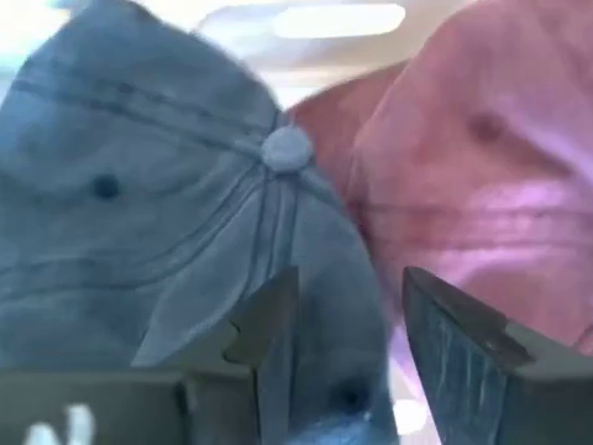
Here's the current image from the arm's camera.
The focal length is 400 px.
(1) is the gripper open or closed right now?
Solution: it's open
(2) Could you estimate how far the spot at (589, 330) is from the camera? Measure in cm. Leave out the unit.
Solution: 11.6
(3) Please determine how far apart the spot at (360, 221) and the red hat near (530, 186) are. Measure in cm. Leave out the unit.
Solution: 4.9
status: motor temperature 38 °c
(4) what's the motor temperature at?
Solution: the motor temperature is 38 °c.
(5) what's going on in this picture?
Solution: a gripper is reaching toward two fabric caps, a blue one on the left and a reddish-pink one on the right.
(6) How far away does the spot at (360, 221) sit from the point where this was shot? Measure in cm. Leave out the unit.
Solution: 12.5
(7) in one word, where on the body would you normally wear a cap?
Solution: head
